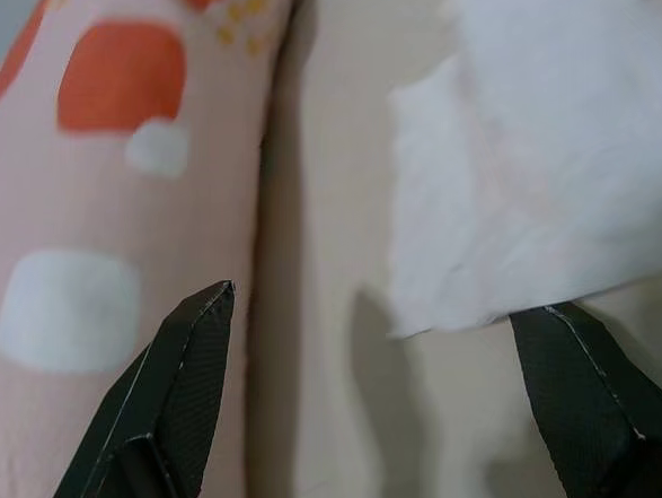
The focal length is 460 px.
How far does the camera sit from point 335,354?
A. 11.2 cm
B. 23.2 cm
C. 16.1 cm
C.
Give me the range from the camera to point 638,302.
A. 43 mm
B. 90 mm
B.
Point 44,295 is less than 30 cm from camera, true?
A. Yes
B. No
A.
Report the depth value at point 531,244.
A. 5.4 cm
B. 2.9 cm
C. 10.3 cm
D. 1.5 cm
C.
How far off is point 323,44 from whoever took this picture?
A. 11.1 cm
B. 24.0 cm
B.
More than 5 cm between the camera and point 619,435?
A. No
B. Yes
B.
